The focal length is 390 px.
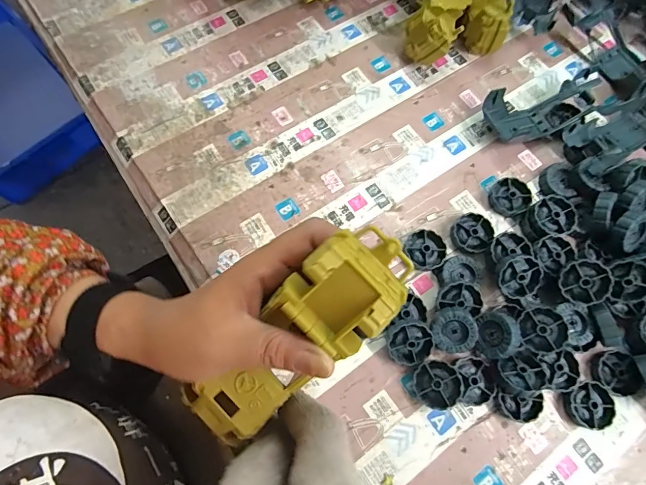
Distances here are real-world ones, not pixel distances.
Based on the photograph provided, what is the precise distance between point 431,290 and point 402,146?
156 mm

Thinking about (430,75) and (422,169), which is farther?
(430,75)

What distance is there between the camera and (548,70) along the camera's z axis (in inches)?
18.16

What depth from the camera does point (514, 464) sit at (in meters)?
0.330

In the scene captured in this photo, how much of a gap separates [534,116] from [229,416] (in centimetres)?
42.5

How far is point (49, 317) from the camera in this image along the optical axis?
0.817 ft

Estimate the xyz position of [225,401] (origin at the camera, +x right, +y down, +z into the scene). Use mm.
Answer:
(-60, 97, 239)

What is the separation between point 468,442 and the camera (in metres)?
0.332

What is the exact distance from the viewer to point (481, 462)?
328 millimetres

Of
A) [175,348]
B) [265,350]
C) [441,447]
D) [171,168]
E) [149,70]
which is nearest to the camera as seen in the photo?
[265,350]

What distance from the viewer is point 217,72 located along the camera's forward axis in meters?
0.446

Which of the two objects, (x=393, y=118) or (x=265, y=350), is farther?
(x=393, y=118)

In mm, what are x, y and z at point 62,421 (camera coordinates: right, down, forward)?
(-158, 108, 235)

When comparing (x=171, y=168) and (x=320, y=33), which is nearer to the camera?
(x=171, y=168)

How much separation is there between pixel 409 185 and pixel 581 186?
0.166 m

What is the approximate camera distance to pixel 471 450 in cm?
33.0

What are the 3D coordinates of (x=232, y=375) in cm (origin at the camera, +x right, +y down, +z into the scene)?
(-5.6, 8.3, 24.1)

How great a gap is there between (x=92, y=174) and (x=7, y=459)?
46.00 inches

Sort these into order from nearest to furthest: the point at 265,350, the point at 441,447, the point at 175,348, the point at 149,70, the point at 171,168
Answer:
the point at 265,350 < the point at 175,348 < the point at 441,447 < the point at 171,168 < the point at 149,70

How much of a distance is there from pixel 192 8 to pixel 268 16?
0.308 ft

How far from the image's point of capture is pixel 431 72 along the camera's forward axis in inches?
17.93

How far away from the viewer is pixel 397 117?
1.413 ft

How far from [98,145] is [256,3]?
0.902m
